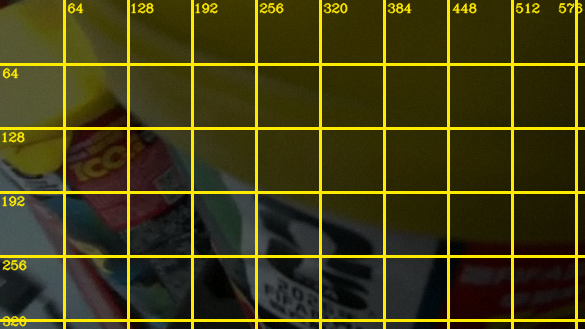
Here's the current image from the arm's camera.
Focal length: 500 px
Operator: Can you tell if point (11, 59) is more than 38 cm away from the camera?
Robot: no
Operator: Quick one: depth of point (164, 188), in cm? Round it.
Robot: about 17 cm
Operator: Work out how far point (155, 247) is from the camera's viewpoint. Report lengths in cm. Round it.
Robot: about 19 cm
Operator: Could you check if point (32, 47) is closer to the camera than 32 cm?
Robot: yes
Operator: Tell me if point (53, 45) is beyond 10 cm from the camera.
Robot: yes
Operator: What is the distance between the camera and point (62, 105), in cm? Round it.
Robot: about 15 cm
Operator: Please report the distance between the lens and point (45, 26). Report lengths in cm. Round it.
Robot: about 17 cm
